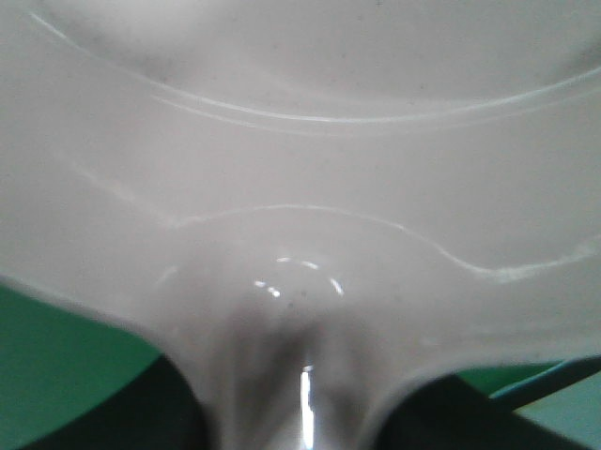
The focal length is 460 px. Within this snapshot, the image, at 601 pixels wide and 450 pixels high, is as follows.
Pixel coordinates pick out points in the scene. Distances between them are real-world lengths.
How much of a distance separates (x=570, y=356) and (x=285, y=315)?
12.1 centimetres

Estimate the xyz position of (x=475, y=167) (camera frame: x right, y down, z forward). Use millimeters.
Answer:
(48, -10, 118)

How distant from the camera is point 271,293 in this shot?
11.0 centimetres

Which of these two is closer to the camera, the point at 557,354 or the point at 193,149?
the point at 193,149

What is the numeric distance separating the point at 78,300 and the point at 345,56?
0.353ft

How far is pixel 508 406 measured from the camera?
181 millimetres

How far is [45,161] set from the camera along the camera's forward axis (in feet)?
0.382

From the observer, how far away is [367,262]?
11.3cm

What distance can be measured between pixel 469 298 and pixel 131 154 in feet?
0.297

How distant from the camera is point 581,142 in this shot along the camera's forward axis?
115 mm

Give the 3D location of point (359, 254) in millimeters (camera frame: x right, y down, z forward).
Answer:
(18, 12, 114)

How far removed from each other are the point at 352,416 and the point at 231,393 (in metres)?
0.023

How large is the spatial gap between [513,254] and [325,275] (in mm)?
45

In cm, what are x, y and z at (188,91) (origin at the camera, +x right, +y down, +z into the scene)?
(-2.6, -3.0, 12.3)

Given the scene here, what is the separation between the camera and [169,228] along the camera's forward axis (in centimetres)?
11.6

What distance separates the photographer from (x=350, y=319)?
105mm

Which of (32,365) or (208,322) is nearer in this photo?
(208,322)

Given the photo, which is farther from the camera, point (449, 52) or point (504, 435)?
point (449, 52)

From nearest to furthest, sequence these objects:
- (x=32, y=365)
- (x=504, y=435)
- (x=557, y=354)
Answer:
1. (x=504, y=435)
2. (x=557, y=354)
3. (x=32, y=365)

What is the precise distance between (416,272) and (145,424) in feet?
0.230

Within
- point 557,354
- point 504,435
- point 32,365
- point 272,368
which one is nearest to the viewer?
point 504,435

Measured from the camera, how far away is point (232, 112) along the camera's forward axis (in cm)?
12.5

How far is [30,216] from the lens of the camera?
114 mm
